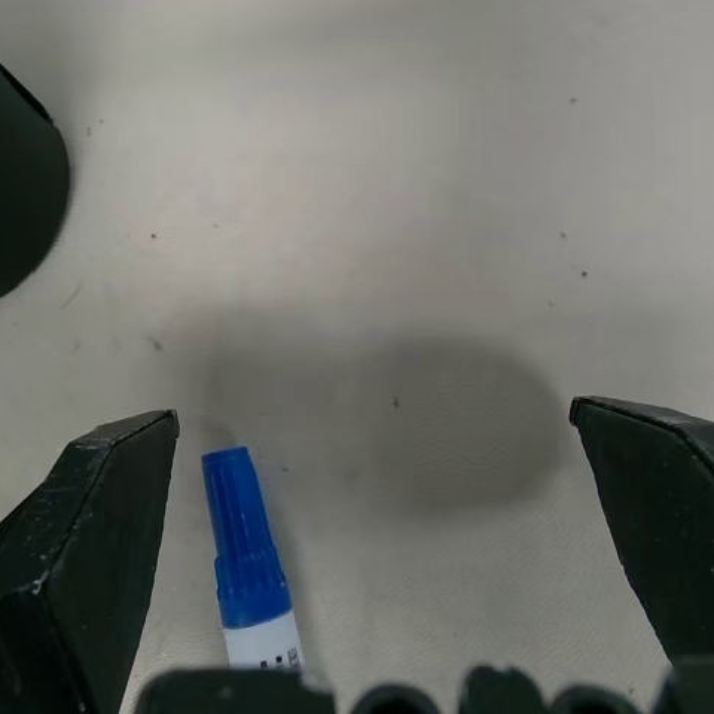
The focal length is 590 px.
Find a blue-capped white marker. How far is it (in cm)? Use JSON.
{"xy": [246, 554], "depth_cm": 10.5}
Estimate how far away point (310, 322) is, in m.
0.123
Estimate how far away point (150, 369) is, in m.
0.129
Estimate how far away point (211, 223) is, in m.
0.133
